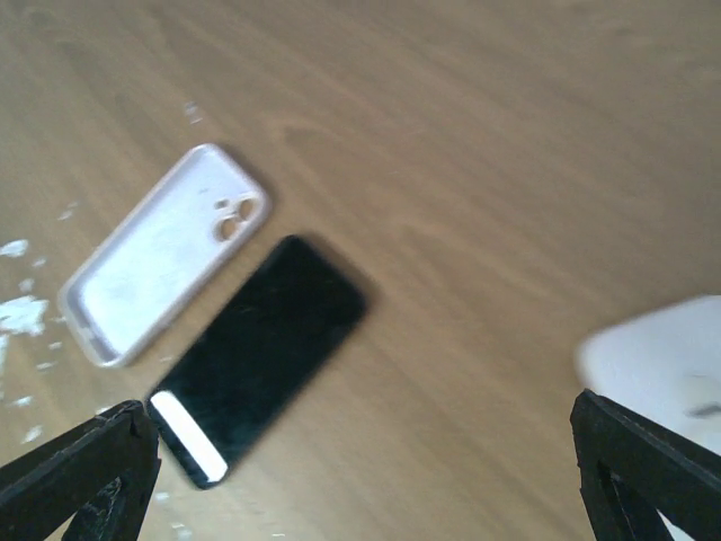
From where this photo was taken, how far away is the spot at pixel (115, 340)? Use a full sentence.
Looking through the camera, the spot at pixel (115, 340) is about 28.7 centimeters away.
The spot at pixel (641, 173) nearer to the lens than the spot at pixel (71, 438)? Return a boolean.
False
Distance of the spot at pixel (141, 309) from the lens? Use a full sentence.
The range from the camera to the spot at pixel (141, 309) is 28.8 centimeters.
Which one is less deep in the scene, the spot at pixel (551, 184) or the spot at pixel (285, 196)? Use a full sentence.
Between the spot at pixel (551, 184) and the spot at pixel (285, 196), the one closer to the camera is the spot at pixel (551, 184).
Say whether the spot at pixel (318, 326) is located less than 40 centimeters from the camera that shot this. Return a boolean.
True
What distance separates the spot at pixel (641, 173) from the spot at pixel (141, 309)? Use a full sentence.
The segment joining the spot at pixel (641, 173) and the spot at pixel (141, 309) has a length of 30.8 centimeters.
how far between the spot at pixel (551, 184) and the spot at pixel (115, 340)
Use a full sentence.
Taking depth into account, the spot at pixel (551, 184) and the spot at pixel (115, 340) are 28.5 centimeters apart.
